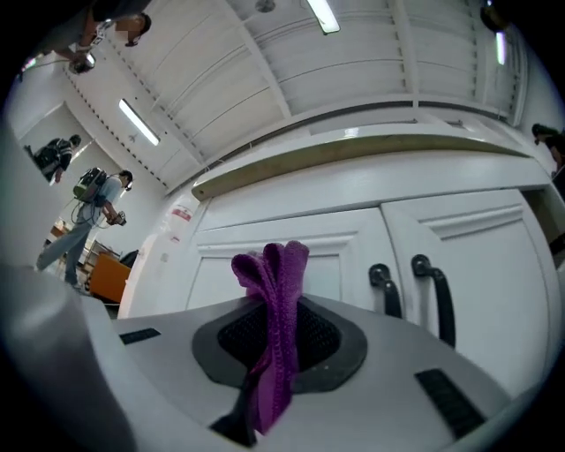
Looking at the point at (226, 108) and the point at (374, 115), what sits nearer the lens is the point at (374, 115).
The distance between the lens and the point at (178, 189) is 2.86 metres.
The point at (290, 107) appears at a camera distance of 1.57 metres.
